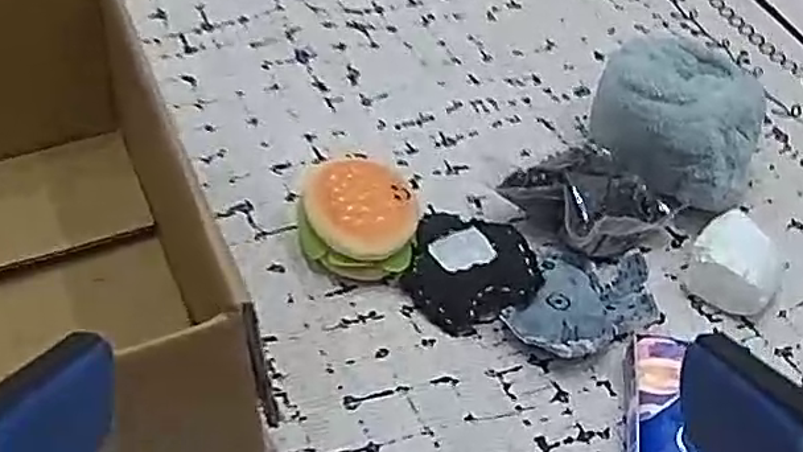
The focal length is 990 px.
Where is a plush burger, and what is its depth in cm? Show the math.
Position in the image: (355, 218)
Opposite edges: (358, 157), (358, 282)
Apparent span = 282 - 157 = 125 px
Actual span ~ 5.4 cm
Distance = focal length * actual span / apparent span = 990 * 5.4 / 125 = 42.8 cm
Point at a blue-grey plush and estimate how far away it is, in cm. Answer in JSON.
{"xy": [577, 308], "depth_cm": 39.3}
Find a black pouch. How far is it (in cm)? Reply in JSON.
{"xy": [472, 271], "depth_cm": 40.3}
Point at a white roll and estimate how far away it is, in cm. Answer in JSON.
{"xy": [732, 262], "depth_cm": 41.0}
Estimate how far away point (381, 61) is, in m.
0.530
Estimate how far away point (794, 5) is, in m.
0.618
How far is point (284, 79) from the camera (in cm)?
50.8
